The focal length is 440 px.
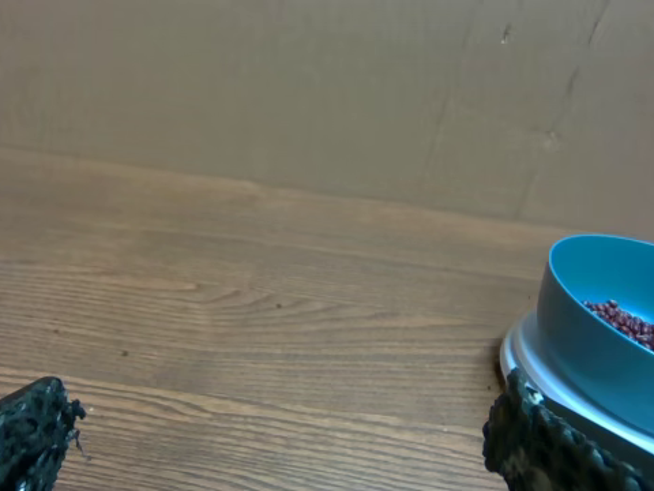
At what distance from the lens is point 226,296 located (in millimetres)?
379

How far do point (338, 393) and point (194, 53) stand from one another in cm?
43.6

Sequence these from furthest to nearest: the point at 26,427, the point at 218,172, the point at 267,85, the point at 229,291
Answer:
the point at 218,172 > the point at 267,85 > the point at 229,291 > the point at 26,427

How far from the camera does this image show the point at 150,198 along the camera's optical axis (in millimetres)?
510

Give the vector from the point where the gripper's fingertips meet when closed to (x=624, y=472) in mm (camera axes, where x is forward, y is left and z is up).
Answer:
(-29, -51, 2)

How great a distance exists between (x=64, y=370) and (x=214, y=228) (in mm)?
225

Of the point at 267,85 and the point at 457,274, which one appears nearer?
the point at 457,274

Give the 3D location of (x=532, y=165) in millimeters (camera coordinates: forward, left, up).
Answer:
(609, -270, 106)

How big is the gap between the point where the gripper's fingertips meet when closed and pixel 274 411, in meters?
0.21

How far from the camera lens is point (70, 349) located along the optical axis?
297mm

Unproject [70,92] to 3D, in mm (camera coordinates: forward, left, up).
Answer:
(542, 331, 198)

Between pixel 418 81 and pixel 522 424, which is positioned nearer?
pixel 522 424

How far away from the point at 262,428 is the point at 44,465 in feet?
0.67

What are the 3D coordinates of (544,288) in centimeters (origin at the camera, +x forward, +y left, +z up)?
(31.4, -14.7, -2.9)

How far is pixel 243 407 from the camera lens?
0.933 feet

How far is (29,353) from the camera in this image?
287mm

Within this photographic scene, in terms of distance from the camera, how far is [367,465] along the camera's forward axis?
10.45 inches

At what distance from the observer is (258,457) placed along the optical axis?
0.26 metres

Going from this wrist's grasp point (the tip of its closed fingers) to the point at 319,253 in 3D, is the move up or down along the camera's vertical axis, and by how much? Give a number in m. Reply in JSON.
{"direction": "up", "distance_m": 0.026}

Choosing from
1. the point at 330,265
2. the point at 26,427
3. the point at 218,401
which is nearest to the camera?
the point at 26,427

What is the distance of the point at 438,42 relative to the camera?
0.53 metres

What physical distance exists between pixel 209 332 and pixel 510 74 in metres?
0.47

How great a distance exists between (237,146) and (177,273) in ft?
0.81

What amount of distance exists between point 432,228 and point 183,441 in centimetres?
40.0

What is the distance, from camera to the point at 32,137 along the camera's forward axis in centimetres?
56.6

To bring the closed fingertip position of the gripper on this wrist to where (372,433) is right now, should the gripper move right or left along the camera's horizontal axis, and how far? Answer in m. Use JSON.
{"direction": "right", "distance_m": 0.038}

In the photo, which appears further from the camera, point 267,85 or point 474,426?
point 267,85
